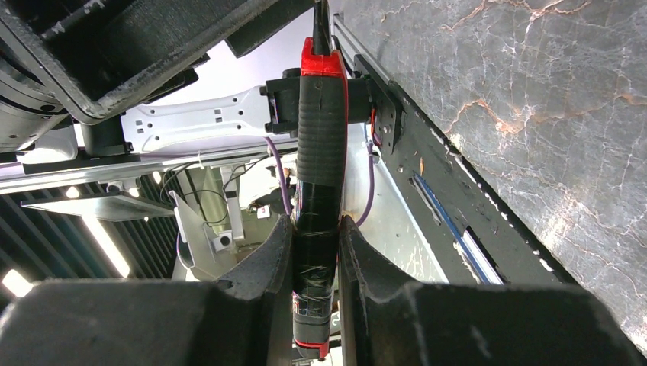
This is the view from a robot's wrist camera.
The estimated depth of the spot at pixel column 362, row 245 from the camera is eleven centimetres.
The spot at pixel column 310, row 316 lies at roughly twelve centimetres from the camera.
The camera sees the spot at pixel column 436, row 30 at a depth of twenty-eight centimetres.
